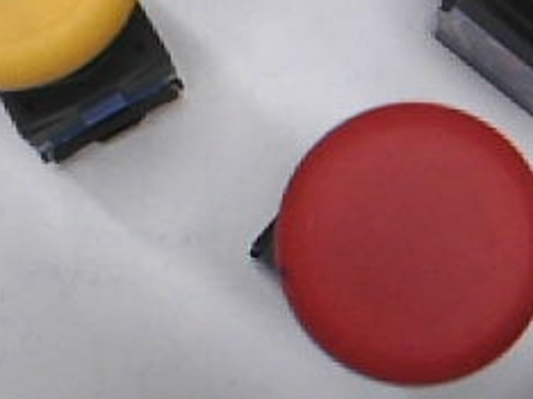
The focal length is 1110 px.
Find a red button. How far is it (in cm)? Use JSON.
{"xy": [413, 231], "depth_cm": 15.1}
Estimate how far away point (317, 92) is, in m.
0.229
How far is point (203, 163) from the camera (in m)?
0.225
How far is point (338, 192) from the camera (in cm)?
15.1
